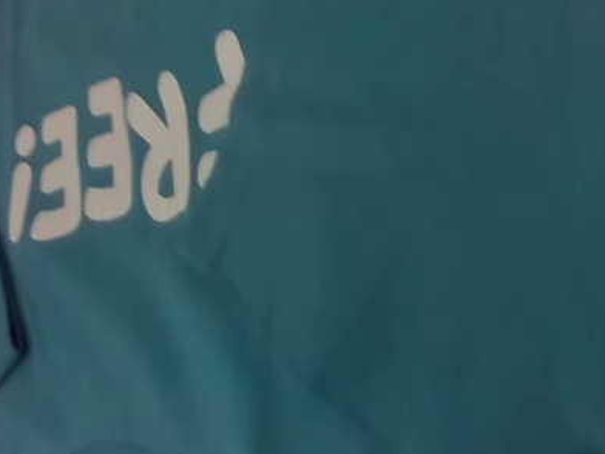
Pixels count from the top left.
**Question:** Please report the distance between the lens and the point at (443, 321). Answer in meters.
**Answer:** 0.239 meters

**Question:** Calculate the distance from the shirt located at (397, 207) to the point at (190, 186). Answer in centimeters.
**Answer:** 9.9 centimeters

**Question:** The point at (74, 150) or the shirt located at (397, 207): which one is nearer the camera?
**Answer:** the shirt located at (397, 207)

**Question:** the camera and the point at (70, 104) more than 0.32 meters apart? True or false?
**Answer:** true

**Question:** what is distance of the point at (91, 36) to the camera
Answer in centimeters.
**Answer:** 38.8 centimeters

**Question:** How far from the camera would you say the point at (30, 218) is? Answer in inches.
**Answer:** 16.5 inches

